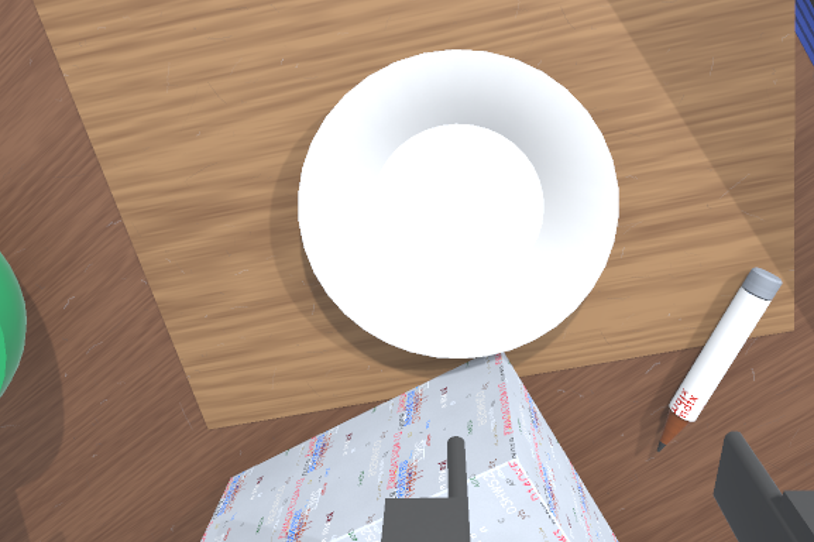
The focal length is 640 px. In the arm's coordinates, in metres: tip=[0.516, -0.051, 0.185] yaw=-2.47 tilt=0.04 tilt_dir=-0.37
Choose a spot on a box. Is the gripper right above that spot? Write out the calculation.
Box: pixel (327, 518)
Spot straight below the gripper: (515, 219)
Error right in the image ~ -0.085 m
Error up in the image ~ -0.112 m
Image right, in the arm's axes = (cos(yaw), sin(yaw)) = (cos(-2.47), sin(-2.47)) = (-0.783, -0.622)
Image up, in the arm's axes = (-sin(yaw), cos(yaw)) = (0.622, -0.783)
Move = error right * image right + error up * image up = -0.085 * (-0.783, -0.622) + (-0.112) * (0.622, -0.783) = (-0.003, 0.141) m
New position = tip + move = (0.516, -0.051) + (-0.003, 0.141) = (0.513, 0.090) m
Length of the move = sqrt((-0.003)**2 + 0.141**2) = 0.141 m
Lined up (within 0.02 m)? 0.141 >= 0.02, so no
